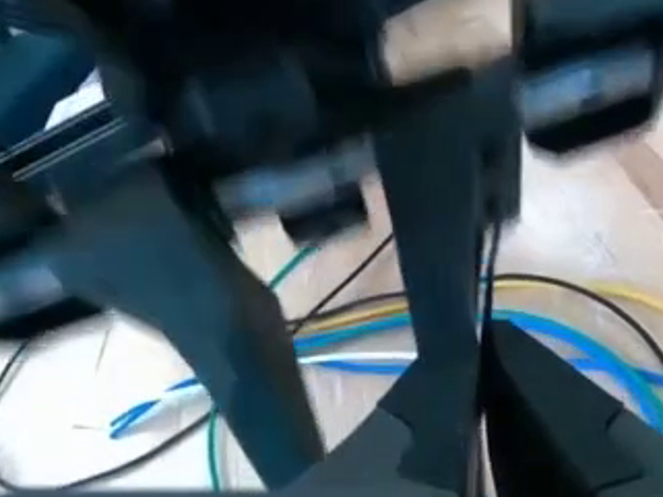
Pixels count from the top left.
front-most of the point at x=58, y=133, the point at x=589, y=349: The point at x=589, y=349.
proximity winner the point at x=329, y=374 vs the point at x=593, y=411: The point at x=593, y=411.
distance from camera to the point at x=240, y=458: 0.273 metres.
